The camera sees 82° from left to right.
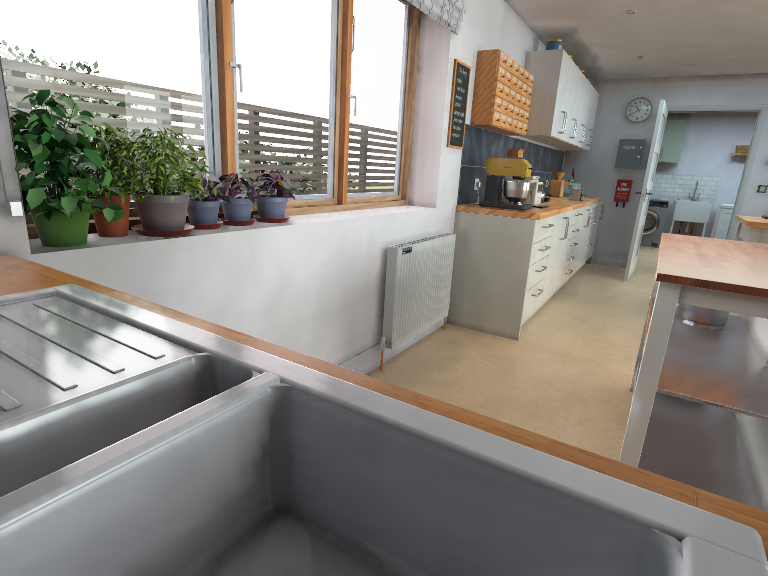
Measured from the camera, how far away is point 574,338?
3.321m

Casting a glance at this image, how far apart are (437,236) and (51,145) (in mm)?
2170

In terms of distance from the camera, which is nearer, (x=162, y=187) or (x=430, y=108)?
(x=162, y=187)

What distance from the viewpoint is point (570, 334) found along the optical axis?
3400mm

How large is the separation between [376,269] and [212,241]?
3.598 feet

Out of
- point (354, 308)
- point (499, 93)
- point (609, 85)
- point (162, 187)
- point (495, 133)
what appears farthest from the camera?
point (609, 85)

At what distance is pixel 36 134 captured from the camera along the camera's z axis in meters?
1.093

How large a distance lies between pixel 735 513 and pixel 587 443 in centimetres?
186.0

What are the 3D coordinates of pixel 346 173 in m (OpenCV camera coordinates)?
(-0.205, -0.625, 2.432)

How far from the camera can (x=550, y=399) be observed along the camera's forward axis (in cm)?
239.8

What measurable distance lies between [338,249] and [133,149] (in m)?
1.007

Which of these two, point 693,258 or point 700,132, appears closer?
point 693,258

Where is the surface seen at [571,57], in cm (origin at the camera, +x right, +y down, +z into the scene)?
(184.8, -227.2, 439.5)

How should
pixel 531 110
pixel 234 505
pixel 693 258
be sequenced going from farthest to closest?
pixel 531 110, pixel 693 258, pixel 234 505

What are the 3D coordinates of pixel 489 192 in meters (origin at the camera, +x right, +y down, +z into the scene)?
(0.773, -0.699, 3.266)

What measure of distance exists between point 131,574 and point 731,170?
9.841 metres

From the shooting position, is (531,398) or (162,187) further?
(531,398)

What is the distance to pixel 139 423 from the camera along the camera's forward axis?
503 millimetres

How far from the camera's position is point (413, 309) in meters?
2.753

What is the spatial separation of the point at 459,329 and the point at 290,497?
2.923m

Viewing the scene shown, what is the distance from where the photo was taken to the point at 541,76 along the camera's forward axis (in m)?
3.917

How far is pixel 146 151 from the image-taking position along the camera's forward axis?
4.416ft

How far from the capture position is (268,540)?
495 mm
